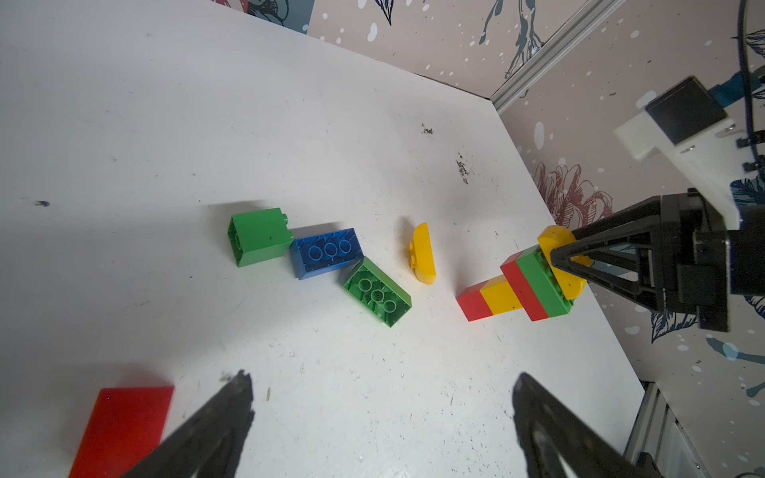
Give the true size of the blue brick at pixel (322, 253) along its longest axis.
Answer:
It's 2.7 in long.
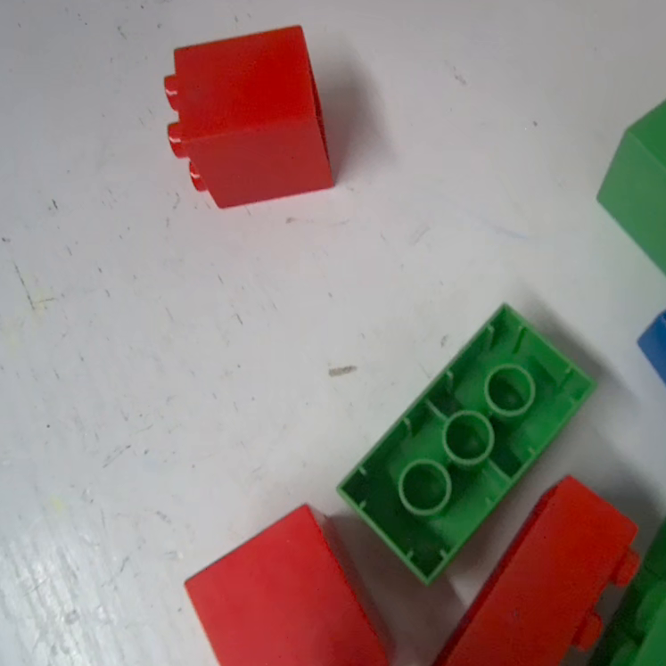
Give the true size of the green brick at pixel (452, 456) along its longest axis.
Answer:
It's 2.5 in long.
